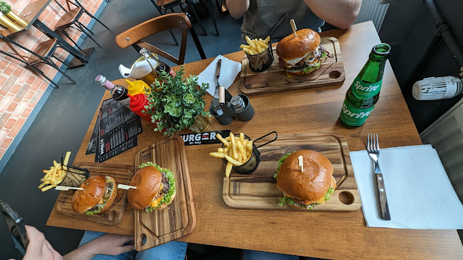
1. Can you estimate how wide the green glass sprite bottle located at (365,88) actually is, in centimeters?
approx. 6 cm
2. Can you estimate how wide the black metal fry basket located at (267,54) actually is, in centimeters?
approx. 7 cm
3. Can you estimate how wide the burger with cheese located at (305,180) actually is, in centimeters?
approx. 11 cm
